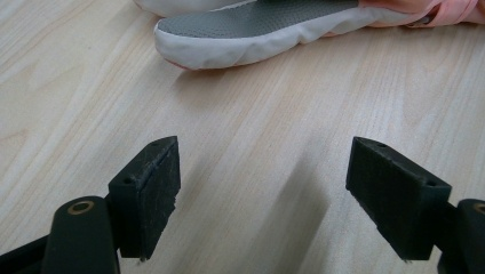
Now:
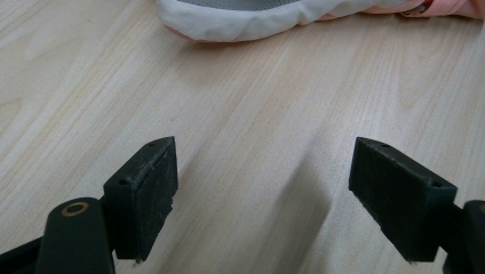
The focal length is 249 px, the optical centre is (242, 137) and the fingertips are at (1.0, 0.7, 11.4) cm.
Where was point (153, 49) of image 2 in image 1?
[153, 75]
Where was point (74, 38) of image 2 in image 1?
[76, 66]
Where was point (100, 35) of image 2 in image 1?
[100, 62]
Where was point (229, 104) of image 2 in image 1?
[230, 128]
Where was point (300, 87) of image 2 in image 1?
[301, 107]
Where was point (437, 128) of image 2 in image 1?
[444, 145]
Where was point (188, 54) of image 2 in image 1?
[188, 78]
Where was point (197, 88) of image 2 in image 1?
[197, 113]
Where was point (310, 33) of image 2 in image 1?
[311, 50]
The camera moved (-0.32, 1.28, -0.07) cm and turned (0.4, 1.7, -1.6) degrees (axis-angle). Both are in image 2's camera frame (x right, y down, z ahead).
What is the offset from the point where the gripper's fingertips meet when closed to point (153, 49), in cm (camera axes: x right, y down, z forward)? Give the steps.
In image 1: (153, 75)
Lens distortion: small
Corrected for the turn = (153, 75) rotated by (-0.4, -1.7, 1.6) degrees = (147, 74)
Parallax in y = 74 - 49 = 25 px
Pixels from centre = 74 - 137 = -63 px
Depth = (focal length × move down - pixels from centre × move ahead) / parallax = (249 × 1.28 - (-63) × (-0.07)) / 25 = (318.72 - 4.41) / 25 = 314.31 / 25 = 12.6 cm
Right of the camera = (x - centre x) × depth / focal length = (153 - 242) × 12.6 / 249 = -4.5 cm
Down from the camera = (y - centre y) × depth / focal length = (49 - 137) × 12.6 / 249 = -4.5 cm
Offset = (right, down, depth) - fingertips = (-4.5, -4.5, 12.6) - (1.0, 0.7, 11.4) = (-5.5, -5.2, 1.2) cm
Would closing now pinch that exact spot? no
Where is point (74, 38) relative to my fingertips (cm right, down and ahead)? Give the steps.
In image 1: (76, 66)
Lens distortion: small
Corrected for the turn = (76, 66) rotated by (-0.4, -1.7, 1.6) degrees = (68, 62)
Parallax in y = 62 - 38 = 24 px
Pixels from centre = 62 - 137 = -75 px
Depth = (focal length × move down - pixels from centre × move ahead) / parallax = (249 × 1.28 - (-75) × (-0.07)) / 24 = (318.72 - 5.25) / 24 = 313.47 / 24 = 13.1 cm
Right of the camera = (x - centre x) × depth / focal length = (74 - 242) × 13.1 / 249 = -8.8 cm
Down from the camera = (y - centre y) × depth / focal length = (38 - 137) × 13.1 / 249 = -5.2 cm
Offset = (right, down, depth) - fingertips = (-8.8, -5.2, 13.1) - (1.0, 0.7, 11.4) = (-9.8, -5.9, 1.7) cm
Would closing now pinch that exact spot? no
